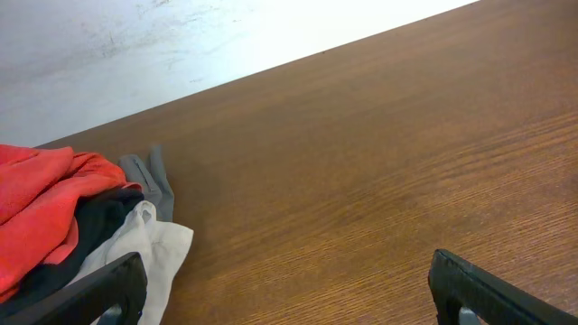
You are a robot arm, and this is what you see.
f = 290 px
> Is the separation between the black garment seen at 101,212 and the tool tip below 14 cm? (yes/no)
No
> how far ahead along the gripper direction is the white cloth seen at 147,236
13.4 cm
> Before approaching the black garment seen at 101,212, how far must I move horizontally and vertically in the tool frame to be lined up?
Left by 15.3 cm; down by 6.8 cm
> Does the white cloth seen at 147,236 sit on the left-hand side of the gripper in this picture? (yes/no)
Yes
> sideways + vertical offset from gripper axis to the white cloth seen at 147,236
Left by 12.7 cm; down by 10.1 cm
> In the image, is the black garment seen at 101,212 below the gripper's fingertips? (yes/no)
No
